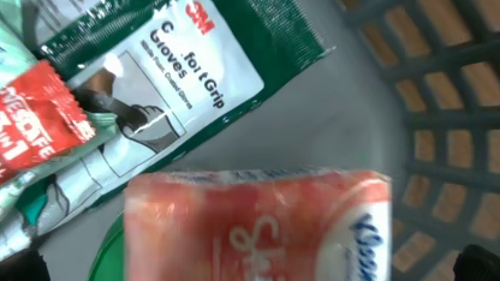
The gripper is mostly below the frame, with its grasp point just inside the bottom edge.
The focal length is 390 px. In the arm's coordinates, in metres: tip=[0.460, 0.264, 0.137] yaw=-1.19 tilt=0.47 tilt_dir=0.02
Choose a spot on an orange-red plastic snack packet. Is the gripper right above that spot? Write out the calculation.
Orange-red plastic snack packet: at (28, 125)
Spot straight below the gripper: (246, 265)
Error right in the picture ≈ -0.073 m
Error up in the picture ≈ 0.035 m
Picture right, in the arm's axes = (cos(yaw), sin(yaw)) = (cos(-1.19), sin(-1.19)) = (0.372, -0.928)
Picture up, in the arm's axes = (-sin(yaw), cos(yaw)) = (0.928, 0.372)
Move = error right × picture right + error up × picture up = -0.073 × (0.372, -0.928) + 0.035 × (0.928, 0.372) = (0.005, 0.081) m
Target = tip + move = (0.460, 0.264) + (0.005, 0.081) = (0.465, 0.345) m
Distance to move = √(0.005² + 0.081²) = 0.081 m
Lined up (within 0.02 m)? 0.081 ≥ 0.02, so no
